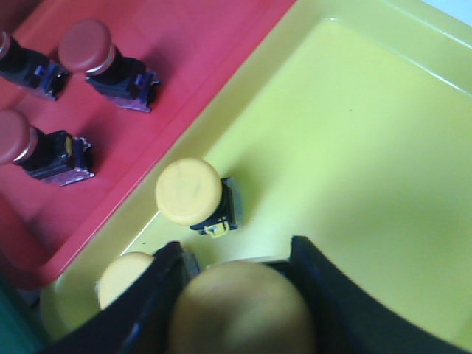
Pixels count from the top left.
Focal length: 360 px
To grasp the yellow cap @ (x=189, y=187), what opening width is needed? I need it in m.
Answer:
0.037 m.
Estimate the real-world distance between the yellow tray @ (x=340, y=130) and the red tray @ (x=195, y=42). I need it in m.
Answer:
0.143 m.
